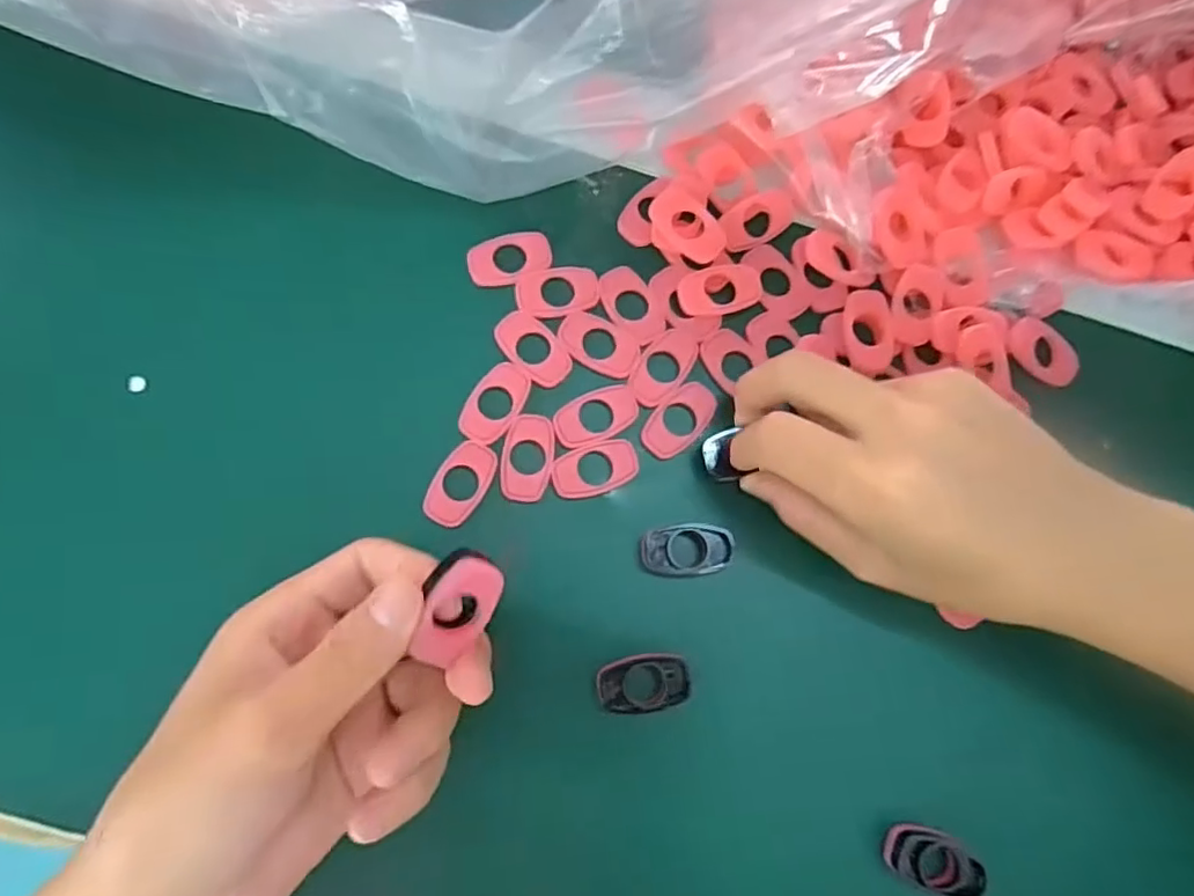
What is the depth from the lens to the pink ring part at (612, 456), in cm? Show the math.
Edges: (551, 482), (637, 457)
Physical span across the line of sight ≈ 3.3 cm
Apparent span = √((637 − 551)² + (482 − 457)²) = 90 px
Focal length ≈ 690 px
Depth = focal length × physical span ÷ apparent span = 690 × 3.3 ÷ 90 = 25.3 cm
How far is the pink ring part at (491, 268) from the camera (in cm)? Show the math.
Edges: (468, 274), (549, 244)
Physical span across the line of sight ≈ 3.4 cm
Apparent span = √((549 − 468)² + (274 − 244)²) = 86 px
Depth = focal length × physical span ÷ apparent span = 690 × 3.4 ÷ 86 = 27.3 cm
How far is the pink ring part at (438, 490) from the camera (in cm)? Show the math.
Edges: (483, 445), (437, 524)
Physical span across the line of sight ≈ 3.4 cm
Apparent span = √((483 − 437)² + (524 − 445)²) = 91 px
Depth = focal length × physical span ÷ apparent span = 690 × 3.4 ÷ 91 = 25.8 cm
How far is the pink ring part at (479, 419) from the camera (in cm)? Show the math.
Edges: (521, 369), (466, 438)
Physical span across the line of sight ≈ 3.3 cm
Apparent span = √((521 − 466)² + (438 − 369)²) = 88 px
Depth = focal length × physical span ÷ apparent span = 690 × 3.3 ÷ 88 = 25.9 cm
